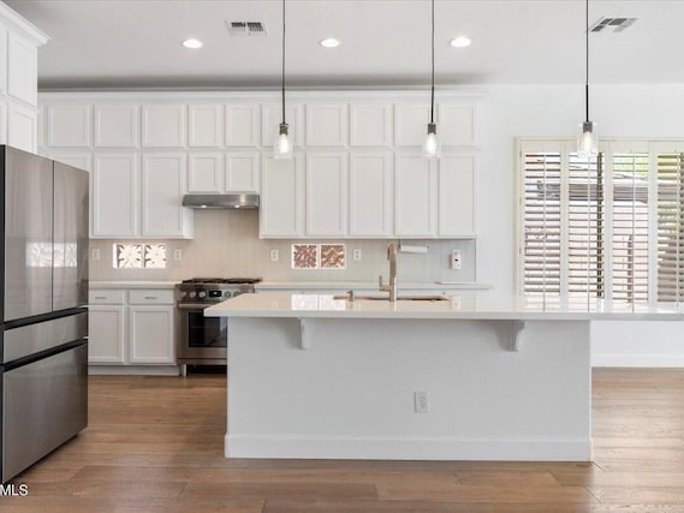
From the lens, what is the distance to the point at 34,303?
298 centimetres

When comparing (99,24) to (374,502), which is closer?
(374,502)

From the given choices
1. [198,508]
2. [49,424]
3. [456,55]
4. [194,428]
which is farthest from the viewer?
[456,55]

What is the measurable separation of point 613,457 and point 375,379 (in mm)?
1415

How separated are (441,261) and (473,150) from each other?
1133 millimetres

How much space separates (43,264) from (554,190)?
185 inches

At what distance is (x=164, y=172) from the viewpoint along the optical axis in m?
5.52

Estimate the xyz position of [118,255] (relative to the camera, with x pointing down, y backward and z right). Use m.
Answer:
(-0.01, -5.89, -2.30)

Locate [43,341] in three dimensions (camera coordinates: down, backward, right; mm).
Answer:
(461, -3089, -1612)

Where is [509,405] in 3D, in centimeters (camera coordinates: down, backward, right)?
(83, -324, 92)

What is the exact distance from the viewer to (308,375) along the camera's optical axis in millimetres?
3246

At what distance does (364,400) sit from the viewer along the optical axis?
128 inches

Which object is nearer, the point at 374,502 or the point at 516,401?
the point at 374,502

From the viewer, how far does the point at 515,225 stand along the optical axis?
5856mm

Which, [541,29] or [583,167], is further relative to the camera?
[583,167]

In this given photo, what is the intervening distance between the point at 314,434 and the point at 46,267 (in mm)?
1729

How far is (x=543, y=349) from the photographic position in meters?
3.23

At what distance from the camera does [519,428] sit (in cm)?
324

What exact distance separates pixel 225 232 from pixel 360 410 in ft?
10.3

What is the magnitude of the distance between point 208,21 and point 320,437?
3018mm

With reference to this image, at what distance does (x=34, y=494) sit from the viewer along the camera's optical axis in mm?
2721

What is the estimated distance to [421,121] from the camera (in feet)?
18.1

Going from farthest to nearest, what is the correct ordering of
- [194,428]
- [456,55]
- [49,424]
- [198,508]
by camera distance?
[456,55]
[194,428]
[49,424]
[198,508]
